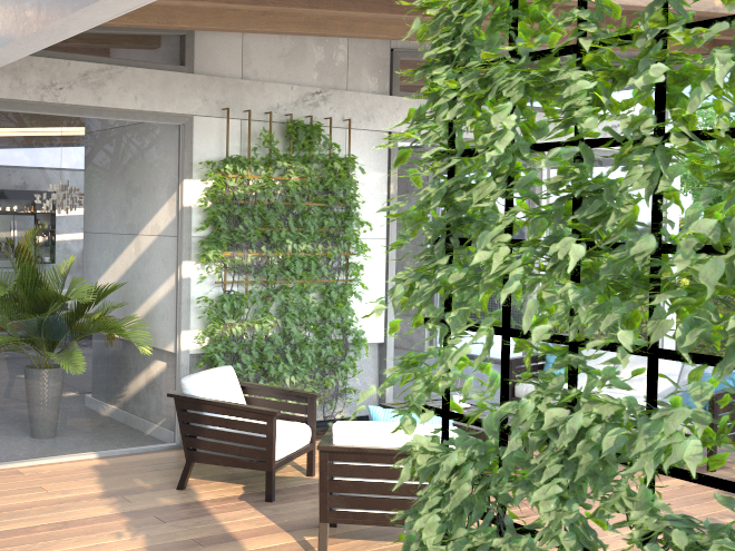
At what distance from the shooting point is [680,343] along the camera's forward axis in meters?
1.89

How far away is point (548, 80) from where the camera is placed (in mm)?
2258

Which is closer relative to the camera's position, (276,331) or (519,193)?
(519,193)

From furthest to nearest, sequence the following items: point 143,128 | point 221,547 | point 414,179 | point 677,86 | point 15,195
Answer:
point 143,128, point 15,195, point 221,547, point 414,179, point 677,86

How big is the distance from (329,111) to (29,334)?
3.16m

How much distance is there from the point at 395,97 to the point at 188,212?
7.61ft

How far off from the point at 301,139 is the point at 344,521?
3709 millimetres

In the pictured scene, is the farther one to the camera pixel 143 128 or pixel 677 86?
pixel 143 128

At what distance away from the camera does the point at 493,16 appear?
224 cm

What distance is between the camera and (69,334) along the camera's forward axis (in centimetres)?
725

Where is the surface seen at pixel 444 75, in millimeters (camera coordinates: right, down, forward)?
(182, -474, 2344)

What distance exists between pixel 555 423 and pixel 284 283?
6340 mm

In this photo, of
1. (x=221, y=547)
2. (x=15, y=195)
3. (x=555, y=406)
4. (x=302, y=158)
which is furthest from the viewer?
(x=302, y=158)

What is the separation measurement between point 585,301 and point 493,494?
1.81ft

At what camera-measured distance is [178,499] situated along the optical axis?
6.36 meters

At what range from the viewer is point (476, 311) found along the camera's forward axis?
236 centimetres

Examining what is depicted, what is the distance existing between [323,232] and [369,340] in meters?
1.15

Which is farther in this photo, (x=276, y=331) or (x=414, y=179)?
(x=276, y=331)

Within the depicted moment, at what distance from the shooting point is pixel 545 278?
2202 millimetres

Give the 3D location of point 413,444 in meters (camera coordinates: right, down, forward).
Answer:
(0.11, 0.40, 2.35)

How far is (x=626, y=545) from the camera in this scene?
5.79 metres

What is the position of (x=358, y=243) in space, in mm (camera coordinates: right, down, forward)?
(-85, -280, 8565)

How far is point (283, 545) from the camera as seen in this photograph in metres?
5.52
